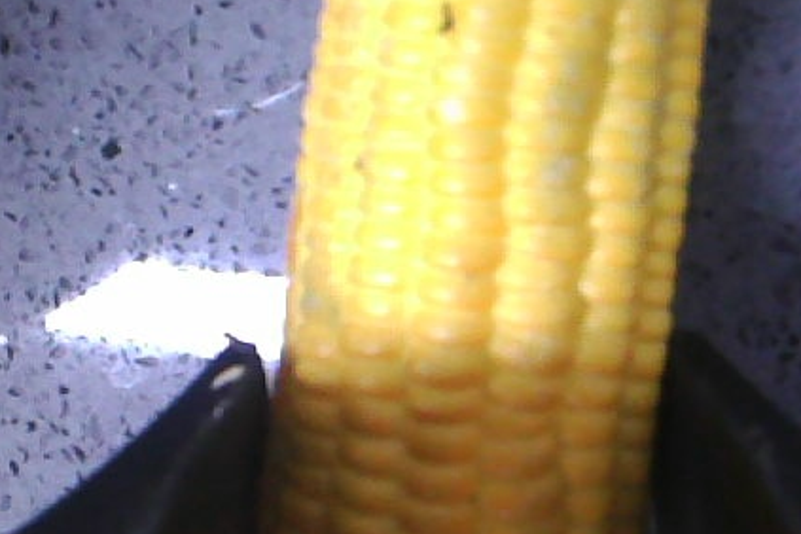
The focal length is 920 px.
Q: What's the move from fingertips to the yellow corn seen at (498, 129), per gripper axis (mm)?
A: Right: 3 millimetres / up: 41 millimetres / back: 10 millimetres
